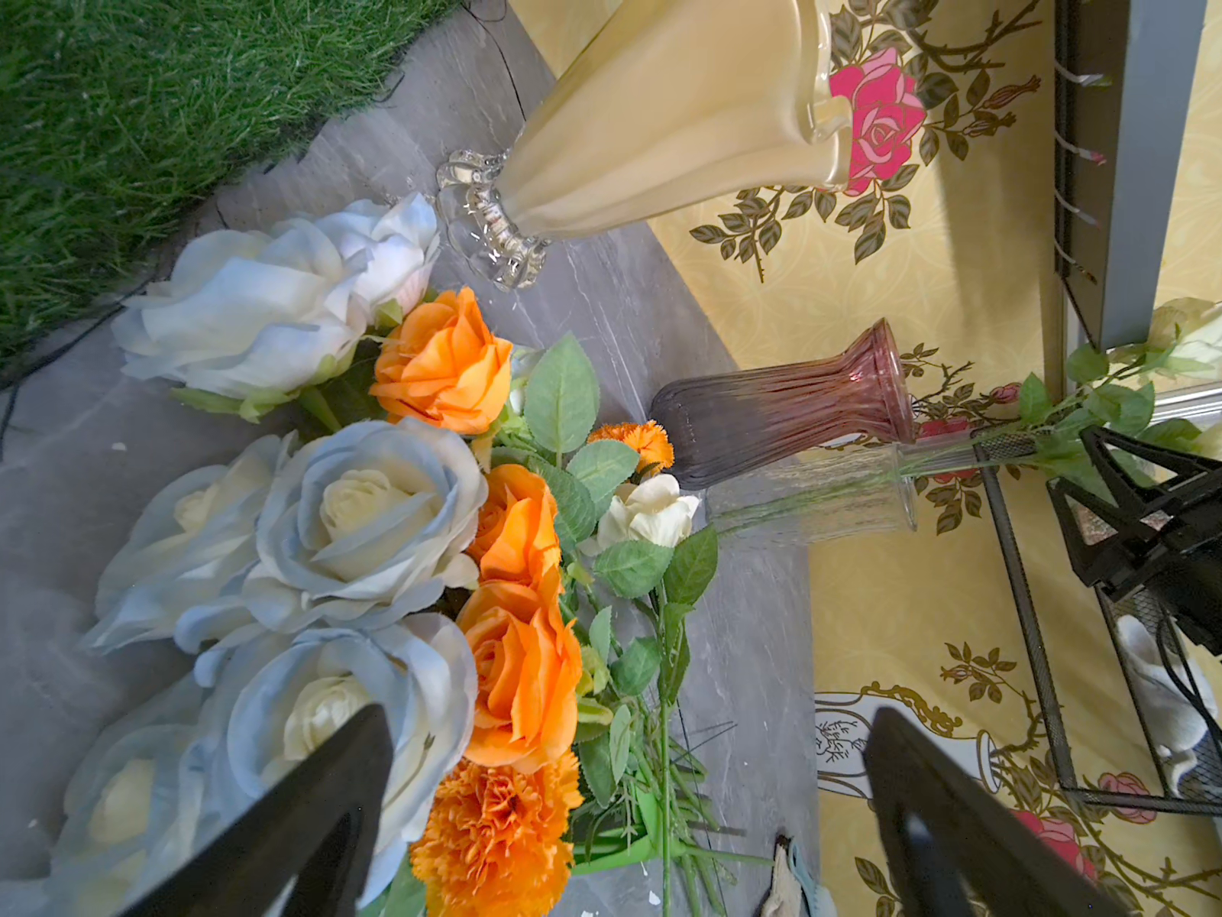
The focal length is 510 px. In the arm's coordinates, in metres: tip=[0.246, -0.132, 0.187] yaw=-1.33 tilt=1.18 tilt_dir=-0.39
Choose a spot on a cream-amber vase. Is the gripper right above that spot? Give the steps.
Cream-amber vase: at (690, 109)
Going straight down, the gripper lands at: (229, 699)
Error right in the picture ≈ 0.071 m
Error up in the picture ≈ 0.237 m
Picture right, in the arm's axes = (cos(yaw), sin(yaw)) = (cos(-1.33), sin(-1.33)) = (0.238, -0.971)
Picture up, in the arm's axes = (-sin(yaw), cos(yaw)) = (0.971, 0.238)
Move = error right * picture right + error up * picture up = 0.071 * (0.238, -0.971) + 0.237 * (0.971, 0.238) = (0.247, -0.013) m
Goal = tip + move = (0.246, -0.132) + (0.247, -0.013) = (0.493, -0.145) m
Distance to move = sqrt(0.247^2 + (-0.013)^2) = 0.247 m
Lined up (within 0.02 m)? 0.247 >= 0.02, so no
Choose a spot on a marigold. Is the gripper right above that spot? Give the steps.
Marigold: at (654, 437)
Going straight down, the gripper lands at: (229, 699)
Error right in the picture ≈ 0.202 m
Error up in the picture ≈ 0.150 m
Picture right, in the arm's axes = (cos(yaw), sin(yaw)) = (cos(-1.33), sin(-1.33)) = (0.238, -0.971)
Picture up, in the arm's axes = (-sin(yaw), cos(yaw)) = (0.971, 0.238)
Move = error right * picture right + error up * picture up = 0.202 * (0.238, -0.971) + 0.150 * (0.971, 0.238) = (0.194, -0.160) m
Goal = tip + move = (0.246, -0.132) + (0.194, -0.160) = (0.440, -0.292) m
Distance to move = sqrt(0.194^2 + (-0.160)^2) = 0.251 m
Lined up (within 0.02 m)? 0.251 >= 0.02, so no
